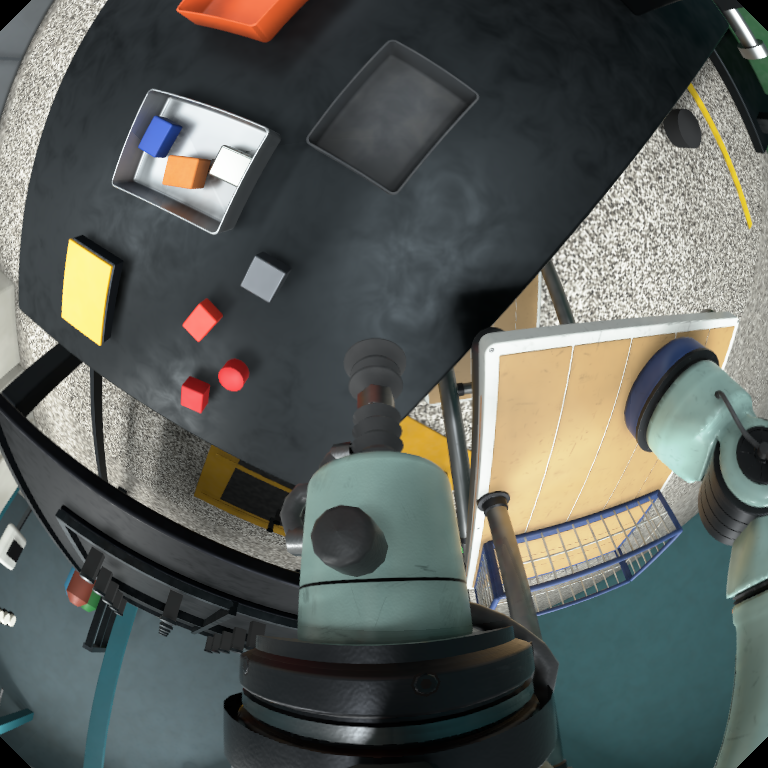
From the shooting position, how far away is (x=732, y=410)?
0.177 metres

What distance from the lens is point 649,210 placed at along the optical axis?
94.8 centimetres

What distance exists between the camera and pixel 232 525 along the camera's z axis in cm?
225.7

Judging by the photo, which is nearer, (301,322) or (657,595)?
(301,322)

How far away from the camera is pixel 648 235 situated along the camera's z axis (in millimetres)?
1018

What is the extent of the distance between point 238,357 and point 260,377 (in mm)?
48

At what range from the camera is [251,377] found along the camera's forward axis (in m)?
0.472

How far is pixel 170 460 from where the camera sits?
181.7 cm

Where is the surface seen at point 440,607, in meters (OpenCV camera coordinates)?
(0.011, 0.042, 0.048)

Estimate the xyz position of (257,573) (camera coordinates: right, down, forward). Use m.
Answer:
(-0.377, 0.565, 0.767)

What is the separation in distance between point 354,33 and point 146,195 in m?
0.330

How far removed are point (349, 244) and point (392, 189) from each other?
3.46 inches

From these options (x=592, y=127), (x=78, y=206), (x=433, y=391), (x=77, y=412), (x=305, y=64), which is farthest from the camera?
(x=77, y=412)

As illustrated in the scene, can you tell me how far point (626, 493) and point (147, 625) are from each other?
22.569 feet

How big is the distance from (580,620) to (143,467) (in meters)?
6.741

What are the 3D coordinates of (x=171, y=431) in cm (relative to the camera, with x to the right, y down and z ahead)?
(-134.5, 30.1, 166.0)

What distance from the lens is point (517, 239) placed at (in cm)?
35.8

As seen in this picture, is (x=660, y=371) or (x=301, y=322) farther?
(x=301, y=322)

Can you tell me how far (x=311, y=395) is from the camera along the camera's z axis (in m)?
0.492

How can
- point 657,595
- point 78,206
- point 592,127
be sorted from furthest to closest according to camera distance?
1. point 657,595
2. point 78,206
3. point 592,127

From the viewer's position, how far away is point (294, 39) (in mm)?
202

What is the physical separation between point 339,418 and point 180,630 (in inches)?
259.06

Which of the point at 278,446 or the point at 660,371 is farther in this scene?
the point at 278,446
